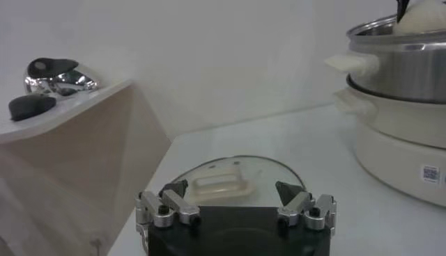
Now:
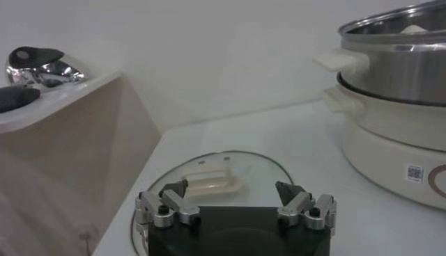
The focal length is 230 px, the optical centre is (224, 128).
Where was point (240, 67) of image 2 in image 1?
[248, 72]
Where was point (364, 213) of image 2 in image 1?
[378, 217]
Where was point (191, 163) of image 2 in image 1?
[202, 168]
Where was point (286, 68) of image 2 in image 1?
[294, 73]
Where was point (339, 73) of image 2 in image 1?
[349, 75]
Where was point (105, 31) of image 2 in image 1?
[117, 41]
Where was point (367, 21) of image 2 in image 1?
[376, 24]
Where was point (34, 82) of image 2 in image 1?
[50, 91]
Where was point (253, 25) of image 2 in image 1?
[260, 31]
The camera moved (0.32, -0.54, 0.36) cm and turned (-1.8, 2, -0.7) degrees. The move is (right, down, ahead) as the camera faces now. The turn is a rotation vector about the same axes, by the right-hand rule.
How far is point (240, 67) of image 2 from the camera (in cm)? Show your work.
Match in image 1: (248, 72)
Lens distortion: small
Corrected for the turn = (248, 72) rotated by (1.8, -2, 0.7) degrees = (241, 65)
Shift in y = 65 - 67 = -2 px, too small to triangulate
Depth by eye ≈ 62.5 cm
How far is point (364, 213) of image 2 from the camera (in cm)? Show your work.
Match in image 1: (378, 217)
Lens distortion: small
Corrected for the turn = (378, 217) rotated by (1.8, -2, 0.7) degrees = (364, 209)
Shift in y = 209 - 213 = -4 px, too small to triangulate
Depth by eye ≈ 30.6 cm
